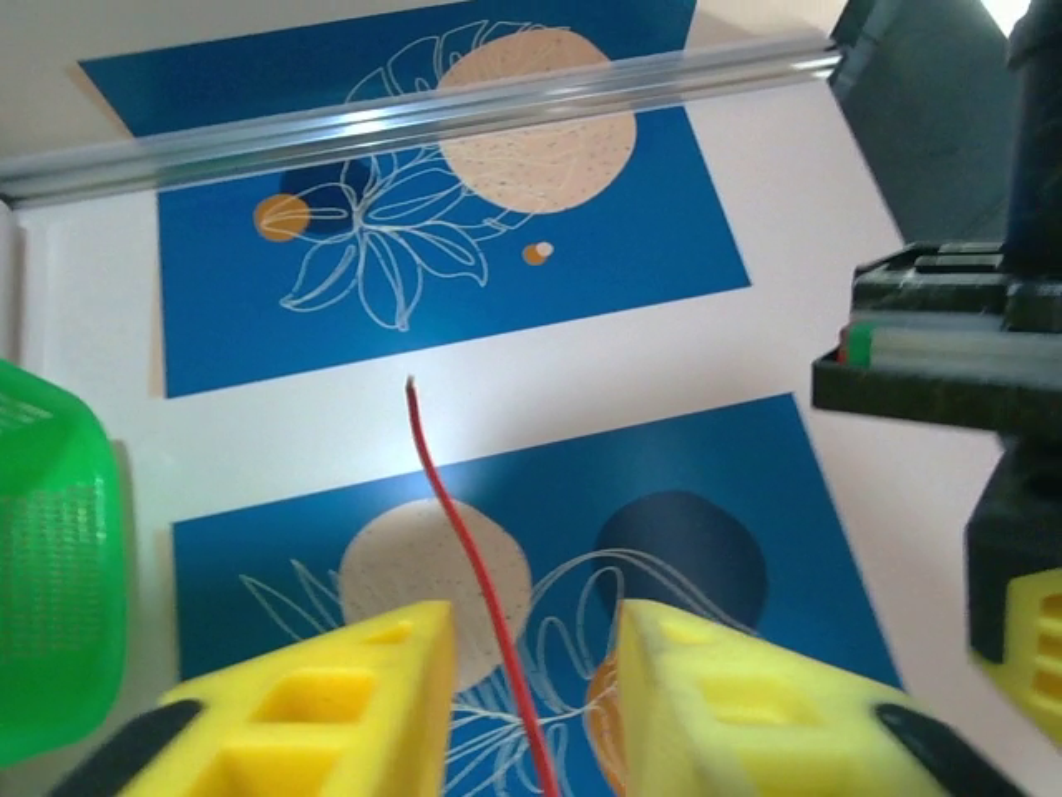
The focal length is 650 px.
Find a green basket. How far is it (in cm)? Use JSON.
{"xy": [60, 505], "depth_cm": 55.1}
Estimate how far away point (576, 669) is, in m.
0.57
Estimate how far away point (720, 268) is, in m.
0.71
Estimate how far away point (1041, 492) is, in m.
0.10
